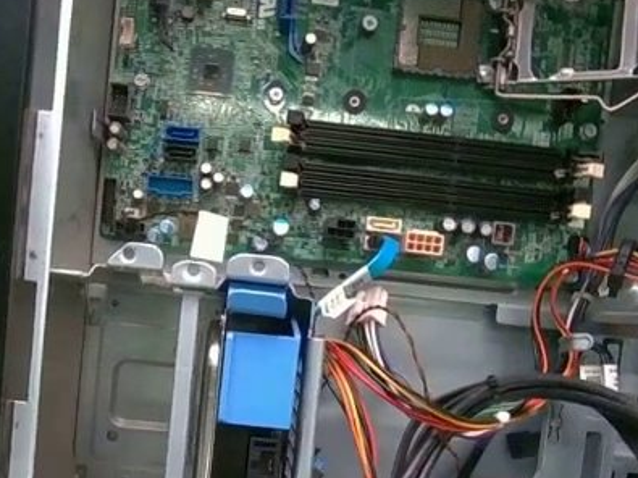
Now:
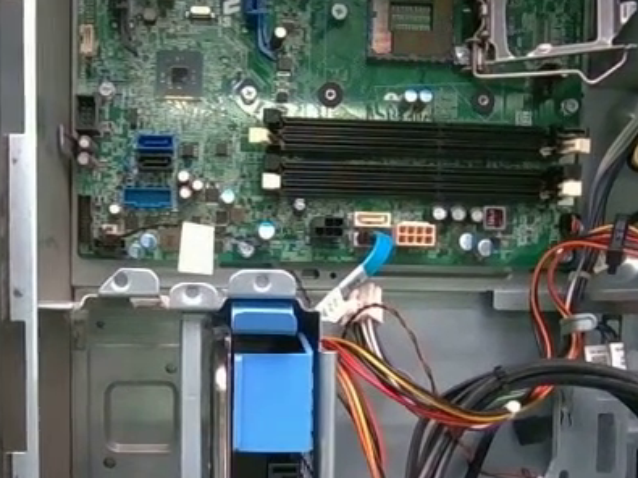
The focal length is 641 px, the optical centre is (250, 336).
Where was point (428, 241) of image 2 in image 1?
[436, 250]
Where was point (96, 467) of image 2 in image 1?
[98, 439]
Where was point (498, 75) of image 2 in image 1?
[519, 95]
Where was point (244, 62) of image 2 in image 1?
[274, 64]
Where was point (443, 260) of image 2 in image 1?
[450, 270]
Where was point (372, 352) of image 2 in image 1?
[371, 353]
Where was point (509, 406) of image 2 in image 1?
[499, 416]
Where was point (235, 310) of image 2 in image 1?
[231, 291]
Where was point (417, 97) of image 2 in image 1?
[438, 111]
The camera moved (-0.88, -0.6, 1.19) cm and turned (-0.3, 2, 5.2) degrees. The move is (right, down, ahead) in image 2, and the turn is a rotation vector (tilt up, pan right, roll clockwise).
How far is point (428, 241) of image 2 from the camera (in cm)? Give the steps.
Same point in image 1: (436, 250)
Lens distortion: small
With the camera's turn undone = (436, 250) rotated by (0.3, -2, -5.2) degrees = (404, 232)
Shift in x = 404 - 428 = -24 px
Pixels from centre = 404 - 250 = 154 px
Depth = (focal length × move right - pixels from centre × move ahead) / shift = (641 × (-0.88) - 154 × 1.19) / (-24) = (-564.08 - 183.26) / (-24) = -747.34 / (-24) = 31.1 cm
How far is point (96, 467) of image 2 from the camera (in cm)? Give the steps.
Same point in image 1: (98, 439)
Lens distortion: small
With the camera's turn undone = (98, 439) rotated by (0.3, -2, -5.2) degrees = (84, 451)
Shift in y = 451 - 467 = -16 px
Pixels from centre = 451 - 336 = 115 px
Depth = (focal length × move down - pixels from centre × move ahead) / shift = (641 × (-0.6) - 115 × 1.19) / (-16) = (-384.6 - 136.85) / (-16) = -521.45 / (-16) = 32.6 cm
